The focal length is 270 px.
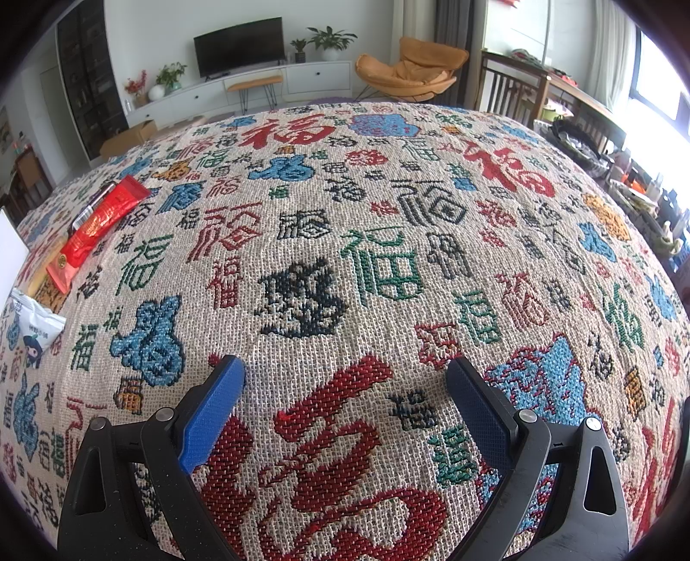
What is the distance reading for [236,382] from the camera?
99 mm

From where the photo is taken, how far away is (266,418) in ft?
0.320

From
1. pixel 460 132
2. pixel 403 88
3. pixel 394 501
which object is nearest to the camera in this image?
pixel 394 501

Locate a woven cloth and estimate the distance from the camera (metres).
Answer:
(345,258), 0.147 metres

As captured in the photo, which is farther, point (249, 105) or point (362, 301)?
point (249, 105)

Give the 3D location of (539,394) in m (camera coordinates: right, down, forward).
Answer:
(0.097, 0.053, 0.096)

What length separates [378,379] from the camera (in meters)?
0.107

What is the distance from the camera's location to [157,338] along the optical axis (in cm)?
11.8

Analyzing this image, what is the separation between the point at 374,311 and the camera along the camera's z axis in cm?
12.9

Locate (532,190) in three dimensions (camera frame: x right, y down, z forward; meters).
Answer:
(0.190, -0.096, 0.203)

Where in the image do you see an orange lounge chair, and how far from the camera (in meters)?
(410, 71), 1.321 meters

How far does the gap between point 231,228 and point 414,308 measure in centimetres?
12.9

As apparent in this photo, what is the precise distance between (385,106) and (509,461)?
44.3 centimetres

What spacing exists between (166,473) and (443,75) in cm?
187.4

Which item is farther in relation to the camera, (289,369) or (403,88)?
(403,88)

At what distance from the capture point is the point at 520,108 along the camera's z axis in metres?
1.125

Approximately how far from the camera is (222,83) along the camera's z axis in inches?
66.75

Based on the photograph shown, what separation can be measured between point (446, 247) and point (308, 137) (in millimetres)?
204

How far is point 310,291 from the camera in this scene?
136mm
